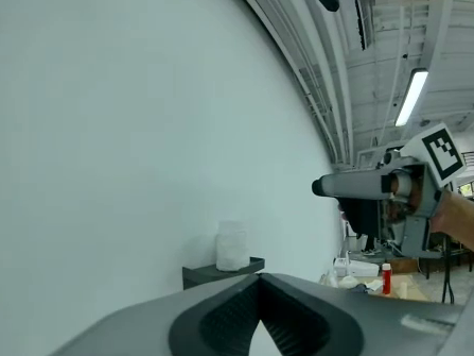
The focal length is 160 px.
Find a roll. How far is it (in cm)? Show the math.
Position in the image: (230, 243)
Edge pixels: (215, 246), (247, 246)
Size in pixels = 247 − 215 = 32 px
Physical size ≈ 6.5 cm
Distance from the camera = focal length × physical size ÷ size in pixels = 160 × 6.5 ÷ 32 = 32.5 cm
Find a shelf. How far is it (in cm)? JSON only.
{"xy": [216, 274], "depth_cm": 26.6}
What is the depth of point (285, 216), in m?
0.784
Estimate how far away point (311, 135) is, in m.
1.699
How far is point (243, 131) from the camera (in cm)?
54.4
